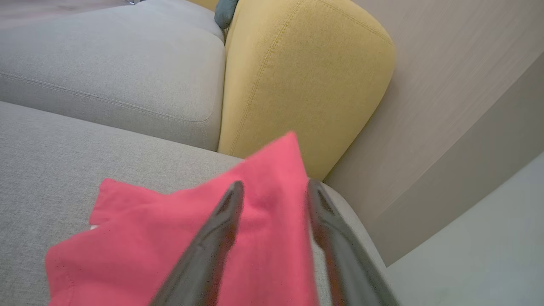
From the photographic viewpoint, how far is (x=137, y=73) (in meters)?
0.498

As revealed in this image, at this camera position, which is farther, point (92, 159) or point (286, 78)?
point (286, 78)

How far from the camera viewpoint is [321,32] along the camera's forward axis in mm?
363

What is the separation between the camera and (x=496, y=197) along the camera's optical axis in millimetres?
466

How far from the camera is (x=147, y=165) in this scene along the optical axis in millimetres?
282

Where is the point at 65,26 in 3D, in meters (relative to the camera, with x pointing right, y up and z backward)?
(-0.565, 0.391, -0.534)

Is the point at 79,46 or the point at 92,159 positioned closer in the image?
the point at 92,159

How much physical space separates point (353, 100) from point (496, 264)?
486 millimetres

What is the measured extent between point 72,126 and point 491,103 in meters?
0.625

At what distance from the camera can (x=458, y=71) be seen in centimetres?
35.6

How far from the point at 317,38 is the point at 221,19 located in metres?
1.462

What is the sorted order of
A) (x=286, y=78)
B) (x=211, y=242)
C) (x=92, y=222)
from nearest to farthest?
1. (x=211, y=242)
2. (x=92, y=222)
3. (x=286, y=78)

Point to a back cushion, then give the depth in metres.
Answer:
[306, 77], 0.399 metres

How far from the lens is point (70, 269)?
15.0cm

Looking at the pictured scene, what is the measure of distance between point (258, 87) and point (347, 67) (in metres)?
0.176

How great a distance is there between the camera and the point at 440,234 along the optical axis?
1.831 ft

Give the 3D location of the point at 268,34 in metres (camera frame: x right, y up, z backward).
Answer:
(-0.007, 0.251, -0.383)

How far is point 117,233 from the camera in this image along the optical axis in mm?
158
